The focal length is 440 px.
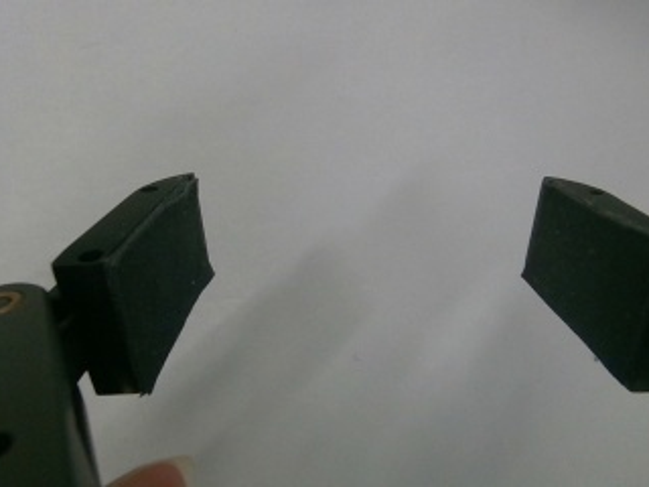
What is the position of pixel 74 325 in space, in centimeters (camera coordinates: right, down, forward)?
(-4.1, 1.3, 7.3)

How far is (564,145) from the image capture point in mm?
171

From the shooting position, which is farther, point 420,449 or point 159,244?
point 420,449

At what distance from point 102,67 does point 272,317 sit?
0.114m

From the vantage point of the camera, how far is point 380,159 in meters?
0.161

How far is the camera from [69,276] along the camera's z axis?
0.070 meters

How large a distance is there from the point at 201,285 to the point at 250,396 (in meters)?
0.043

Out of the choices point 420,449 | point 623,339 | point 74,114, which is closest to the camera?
point 623,339

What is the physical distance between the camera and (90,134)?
0.156 metres

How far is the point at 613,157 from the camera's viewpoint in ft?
0.560

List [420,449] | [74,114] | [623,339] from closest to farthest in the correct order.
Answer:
[623,339] < [420,449] < [74,114]

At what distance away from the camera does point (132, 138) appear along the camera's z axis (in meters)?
0.157

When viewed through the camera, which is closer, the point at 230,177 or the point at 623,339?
the point at 623,339

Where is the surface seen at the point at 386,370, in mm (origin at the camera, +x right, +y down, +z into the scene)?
(19, 39, 135)

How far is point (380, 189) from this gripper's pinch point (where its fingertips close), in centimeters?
5.3

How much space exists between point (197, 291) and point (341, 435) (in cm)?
6.2

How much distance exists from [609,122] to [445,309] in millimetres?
112

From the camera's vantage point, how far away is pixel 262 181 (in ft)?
0.507

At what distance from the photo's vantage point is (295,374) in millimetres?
133

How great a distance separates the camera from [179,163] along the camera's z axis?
0.507 feet

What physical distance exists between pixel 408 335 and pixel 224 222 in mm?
71

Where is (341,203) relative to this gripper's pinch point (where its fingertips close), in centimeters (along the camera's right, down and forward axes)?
(-0.3, -0.9, 4.6)

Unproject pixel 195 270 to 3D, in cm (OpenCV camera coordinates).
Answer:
(-2.9, 0.6, 10.1)

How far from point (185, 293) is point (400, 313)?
0.237 ft

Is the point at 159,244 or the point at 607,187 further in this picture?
the point at 607,187

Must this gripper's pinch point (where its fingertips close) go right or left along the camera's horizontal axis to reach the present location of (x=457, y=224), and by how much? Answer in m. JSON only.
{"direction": "right", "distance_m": 0.038}

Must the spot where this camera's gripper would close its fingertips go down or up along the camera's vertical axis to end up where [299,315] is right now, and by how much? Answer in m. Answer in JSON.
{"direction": "down", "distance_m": 0.027}
